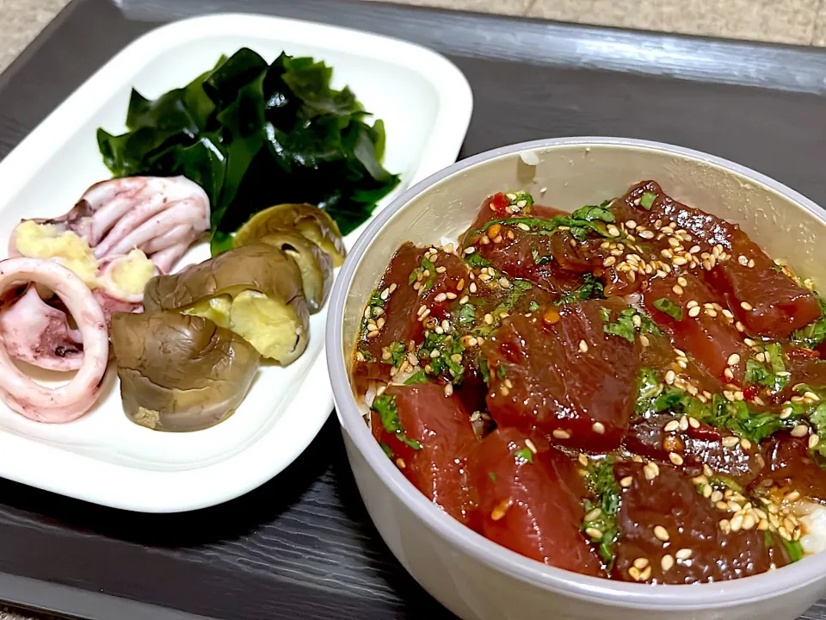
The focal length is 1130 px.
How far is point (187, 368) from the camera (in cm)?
28.5
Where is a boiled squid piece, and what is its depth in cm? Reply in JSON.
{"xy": [124, 221], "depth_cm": 32.7}
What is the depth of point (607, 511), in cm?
21.7
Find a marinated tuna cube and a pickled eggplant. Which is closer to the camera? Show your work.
Marinated tuna cube: at (720, 260), depth ~ 25.3 cm
Pickled eggplant: at (242, 298), depth ~ 29.8 cm
Depths: 25.3 < 29.8
Closer to the camera: marinated tuna cube
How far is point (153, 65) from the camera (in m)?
0.369
